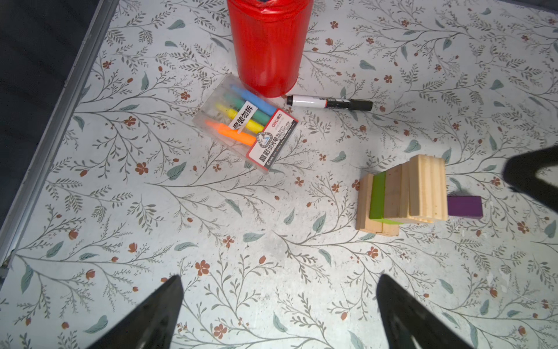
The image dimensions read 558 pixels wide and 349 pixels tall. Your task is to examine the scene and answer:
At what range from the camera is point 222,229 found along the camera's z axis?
0.285 metres

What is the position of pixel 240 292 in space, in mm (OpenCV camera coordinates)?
(-53, 151, 269)

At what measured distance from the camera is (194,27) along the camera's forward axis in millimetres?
355

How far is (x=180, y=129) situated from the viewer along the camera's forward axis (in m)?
0.312

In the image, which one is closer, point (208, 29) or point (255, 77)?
point (255, 77)

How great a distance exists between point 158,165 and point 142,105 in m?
0.101

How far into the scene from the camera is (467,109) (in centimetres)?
36.2

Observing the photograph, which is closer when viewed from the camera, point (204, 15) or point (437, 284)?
point (437, 284)

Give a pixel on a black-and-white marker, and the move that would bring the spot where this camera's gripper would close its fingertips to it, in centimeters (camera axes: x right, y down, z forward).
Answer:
(329, 102), offset (8.4, -16.2, 23.1)

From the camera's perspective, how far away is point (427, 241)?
0.304 metres

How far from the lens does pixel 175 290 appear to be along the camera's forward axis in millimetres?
88

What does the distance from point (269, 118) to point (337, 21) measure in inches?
9.70

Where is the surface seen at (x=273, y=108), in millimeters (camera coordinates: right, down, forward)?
(-9, -98, 314)

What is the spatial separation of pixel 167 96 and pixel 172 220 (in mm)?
190

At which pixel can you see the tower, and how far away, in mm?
[401, 196], 218 mm

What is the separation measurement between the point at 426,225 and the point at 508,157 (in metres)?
0.205

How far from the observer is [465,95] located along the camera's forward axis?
368mm

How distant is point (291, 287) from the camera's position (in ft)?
0.901

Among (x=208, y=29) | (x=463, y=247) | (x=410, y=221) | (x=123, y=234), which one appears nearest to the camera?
(x=410, y=221)
